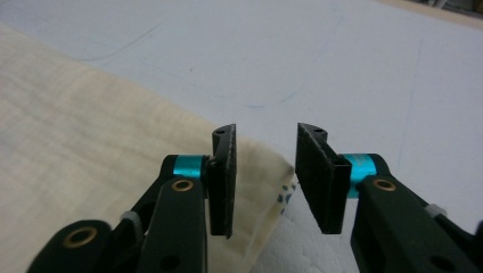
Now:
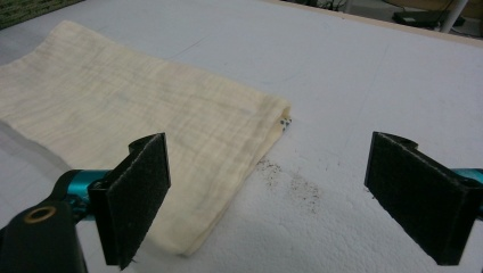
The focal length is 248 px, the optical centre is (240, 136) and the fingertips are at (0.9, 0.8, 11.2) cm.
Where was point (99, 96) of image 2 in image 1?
out of view
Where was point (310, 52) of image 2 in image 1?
[316, 52]
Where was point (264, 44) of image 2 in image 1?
[250, 38]
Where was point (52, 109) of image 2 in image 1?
out of view
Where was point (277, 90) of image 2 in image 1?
[270, 120]
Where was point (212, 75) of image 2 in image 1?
[163, 105]
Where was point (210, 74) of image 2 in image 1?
[160, 102]
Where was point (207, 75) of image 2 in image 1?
[155, 104]
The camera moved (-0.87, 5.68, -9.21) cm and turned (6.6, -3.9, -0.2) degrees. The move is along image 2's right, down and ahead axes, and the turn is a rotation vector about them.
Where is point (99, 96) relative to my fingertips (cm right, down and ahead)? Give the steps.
Same point in image 1: out of view, so can't triangulate
Depth ≈ 23.9 cm
Right of the camera ≈ -13.7 cm
Down from the camera ≈ -4.0 cm
From the fingertips = (right, down, depth) - fingertips = (-13.7, -4.0, 23.9) - (0.9, 0.8, 11.2) = (-14.6, -4.8, 12.7) cm
If I closed now, would that point be between the fingertips? no
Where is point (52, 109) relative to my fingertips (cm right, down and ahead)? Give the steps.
Same point in image 1: out of view, so can't triangulate
Depth ≈ 22.6 cm
Right of the camera ≈ -17.3 cm
Down from the camera ≈ -2.5 cm
From the fingertips = (right, down, depth) - fingertips = (-17.3, -2.5, 22.6) - (0.9, 0.8, 11.2) = (-18.2, -3.3, 11.4) cm
If I closed now, would that point be between the fingertips? no
